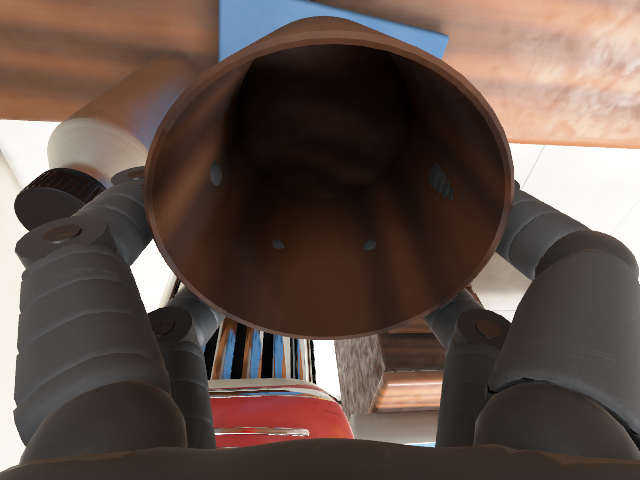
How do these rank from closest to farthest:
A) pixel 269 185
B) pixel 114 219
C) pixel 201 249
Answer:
1. pixel 114 219
2. pixel 201 249
3. pixel 269 185

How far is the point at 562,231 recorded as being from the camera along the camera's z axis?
77 mm

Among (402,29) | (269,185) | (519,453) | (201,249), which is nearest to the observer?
(519,453)

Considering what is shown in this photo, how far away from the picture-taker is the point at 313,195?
6.73 inches

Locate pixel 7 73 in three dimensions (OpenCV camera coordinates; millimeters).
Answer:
(-340, -181, 360)

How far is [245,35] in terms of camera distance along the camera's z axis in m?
0.337

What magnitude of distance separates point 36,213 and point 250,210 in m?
0.131

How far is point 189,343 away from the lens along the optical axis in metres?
0.097

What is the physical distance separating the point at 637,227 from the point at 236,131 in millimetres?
2193

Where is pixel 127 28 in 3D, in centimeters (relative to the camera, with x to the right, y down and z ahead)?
(-20.0, -21.9, 34.3)

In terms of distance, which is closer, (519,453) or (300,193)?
(519,453)

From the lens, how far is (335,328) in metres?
0.114

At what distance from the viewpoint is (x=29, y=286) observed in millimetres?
61

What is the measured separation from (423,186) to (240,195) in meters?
0.074

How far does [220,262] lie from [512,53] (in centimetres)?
44.2

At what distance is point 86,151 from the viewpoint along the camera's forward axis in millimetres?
201

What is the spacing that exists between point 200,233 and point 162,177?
0.029m

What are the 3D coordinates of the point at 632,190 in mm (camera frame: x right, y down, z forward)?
(1403, -222, 1487)

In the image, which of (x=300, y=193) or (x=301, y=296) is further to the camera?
(x=300, y=193)

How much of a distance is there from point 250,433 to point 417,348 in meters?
0.763

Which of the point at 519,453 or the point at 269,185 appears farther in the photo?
the point at 269,185

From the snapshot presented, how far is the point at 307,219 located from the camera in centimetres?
15.8

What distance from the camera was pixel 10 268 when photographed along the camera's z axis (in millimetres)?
1194
